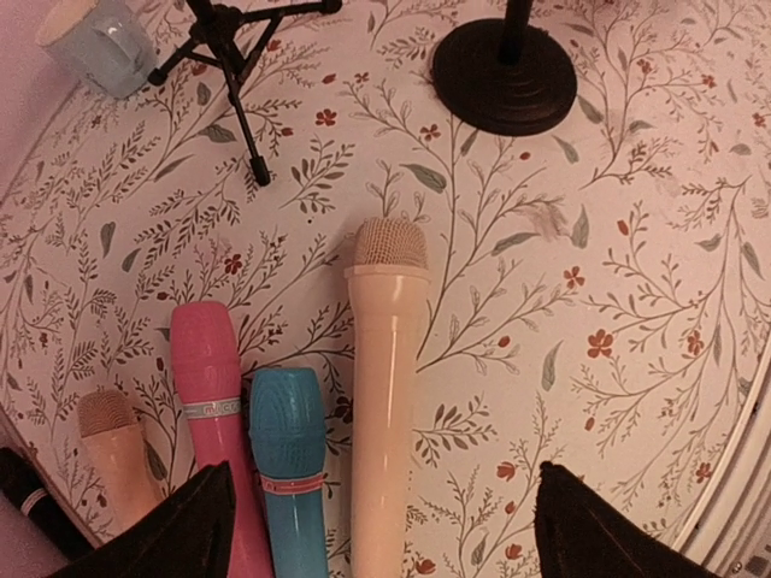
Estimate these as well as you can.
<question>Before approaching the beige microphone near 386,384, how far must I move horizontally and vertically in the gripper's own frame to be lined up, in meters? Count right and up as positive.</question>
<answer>0.002, -0.053</answer>
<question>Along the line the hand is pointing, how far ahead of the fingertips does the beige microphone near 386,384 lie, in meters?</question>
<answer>0.107</answer>
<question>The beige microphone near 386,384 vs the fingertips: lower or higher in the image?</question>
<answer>higher</answer>
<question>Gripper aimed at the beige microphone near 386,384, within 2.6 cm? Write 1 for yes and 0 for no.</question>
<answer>0</answer>
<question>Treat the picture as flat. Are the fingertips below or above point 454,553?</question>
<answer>above</answer>
